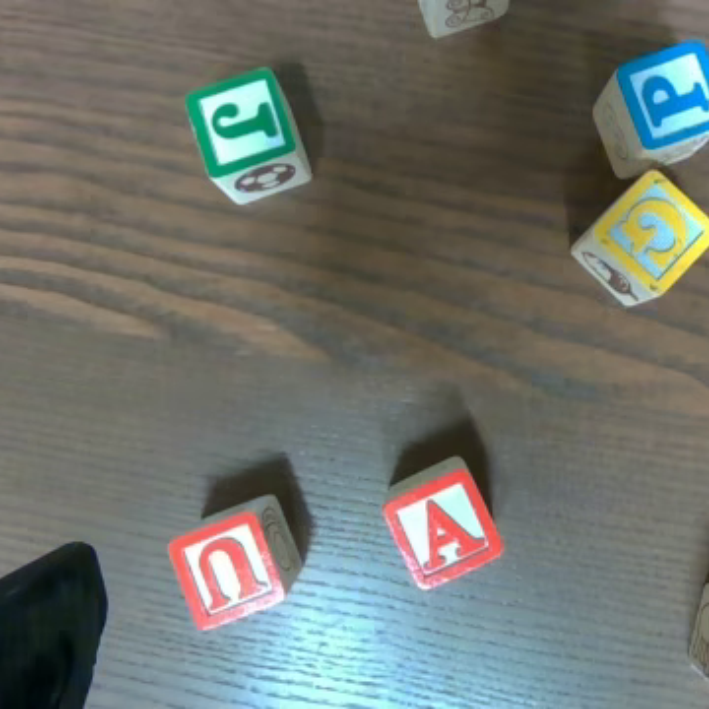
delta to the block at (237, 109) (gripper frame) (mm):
left: 55, then up: 53, then forward: 148
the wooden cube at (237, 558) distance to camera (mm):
200
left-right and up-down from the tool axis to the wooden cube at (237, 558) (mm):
left: 53, then down: 73
